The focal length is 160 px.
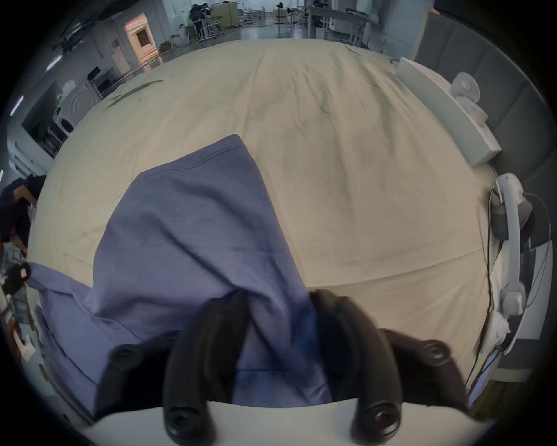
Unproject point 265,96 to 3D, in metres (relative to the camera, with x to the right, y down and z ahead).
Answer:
(-0.016, -0.159, 0.168)

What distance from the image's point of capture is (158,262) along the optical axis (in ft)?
0.371

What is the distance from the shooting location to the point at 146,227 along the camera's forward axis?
0.400 feet

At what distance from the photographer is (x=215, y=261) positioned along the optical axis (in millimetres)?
112

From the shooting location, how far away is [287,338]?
9.4 cm

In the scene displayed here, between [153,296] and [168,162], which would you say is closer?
[153,296]

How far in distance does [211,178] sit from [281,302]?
11.3 cm

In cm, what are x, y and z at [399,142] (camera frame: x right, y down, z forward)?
(14.2, -9.5, 14.6)

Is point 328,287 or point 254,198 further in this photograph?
point 254,198

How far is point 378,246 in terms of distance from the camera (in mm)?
111

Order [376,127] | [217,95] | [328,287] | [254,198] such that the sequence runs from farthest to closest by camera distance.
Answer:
[217,95], [376,127], [254,198], [328,287]

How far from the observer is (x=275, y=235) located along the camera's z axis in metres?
0.116

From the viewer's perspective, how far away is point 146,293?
4.07 inches

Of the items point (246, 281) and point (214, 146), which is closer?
point (246, 281)

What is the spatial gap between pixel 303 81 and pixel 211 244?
251mm

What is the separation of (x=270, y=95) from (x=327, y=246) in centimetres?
19.2

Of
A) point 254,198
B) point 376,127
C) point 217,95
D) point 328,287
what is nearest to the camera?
point 328,287

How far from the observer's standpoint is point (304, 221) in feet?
0.385

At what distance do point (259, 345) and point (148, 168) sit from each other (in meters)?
0.198

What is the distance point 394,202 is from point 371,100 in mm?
171

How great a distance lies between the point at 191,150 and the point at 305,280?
0.158m

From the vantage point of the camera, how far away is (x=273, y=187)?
12.6 centimetres

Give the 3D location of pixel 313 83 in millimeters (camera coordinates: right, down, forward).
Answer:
(52, -205, 182)
